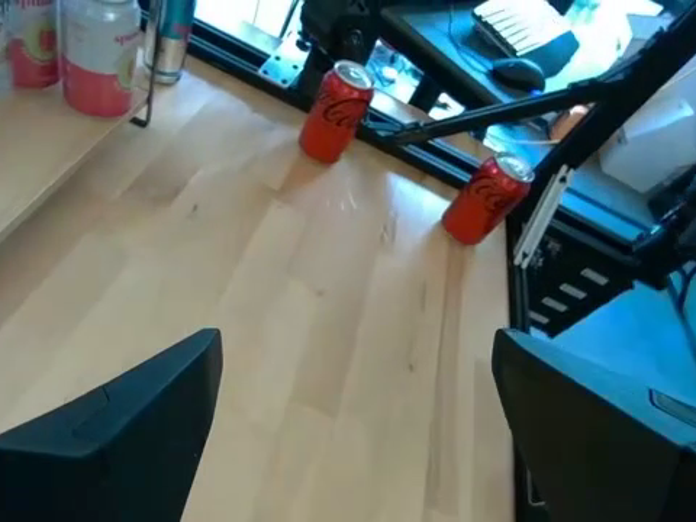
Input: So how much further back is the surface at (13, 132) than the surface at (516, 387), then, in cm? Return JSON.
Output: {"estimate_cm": 30.6}
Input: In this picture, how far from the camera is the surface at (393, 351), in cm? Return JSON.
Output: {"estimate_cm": 49.5}
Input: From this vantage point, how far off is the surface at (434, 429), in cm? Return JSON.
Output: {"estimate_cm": 45.7}
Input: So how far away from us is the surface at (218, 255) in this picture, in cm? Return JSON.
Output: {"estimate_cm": 47.3}
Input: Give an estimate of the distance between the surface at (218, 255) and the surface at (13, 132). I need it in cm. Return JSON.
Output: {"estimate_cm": 21.7}
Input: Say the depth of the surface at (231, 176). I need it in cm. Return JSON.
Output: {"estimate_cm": 55.4}
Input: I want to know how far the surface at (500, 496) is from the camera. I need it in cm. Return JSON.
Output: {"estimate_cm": 44.5}
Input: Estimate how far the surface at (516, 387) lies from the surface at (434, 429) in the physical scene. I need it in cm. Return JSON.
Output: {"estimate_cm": 38.8}
